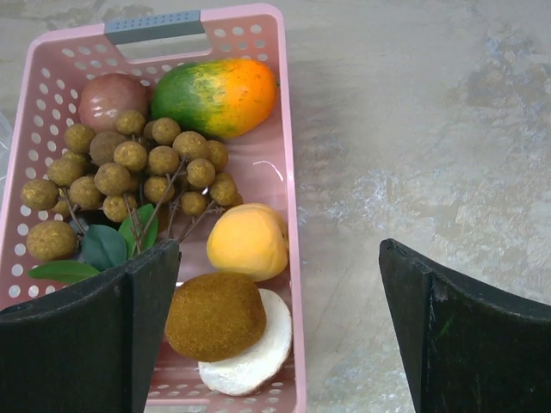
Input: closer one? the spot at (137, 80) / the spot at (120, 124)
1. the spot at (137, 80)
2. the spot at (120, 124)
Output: 2.
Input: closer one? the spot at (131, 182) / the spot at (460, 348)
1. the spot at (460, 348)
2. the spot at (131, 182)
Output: 1.
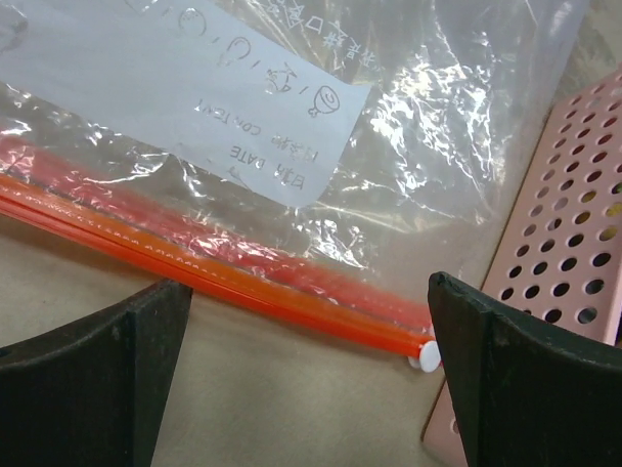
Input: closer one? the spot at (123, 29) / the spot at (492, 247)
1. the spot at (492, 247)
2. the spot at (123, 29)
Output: 2.
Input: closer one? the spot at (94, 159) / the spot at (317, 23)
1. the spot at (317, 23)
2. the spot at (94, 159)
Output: 2.
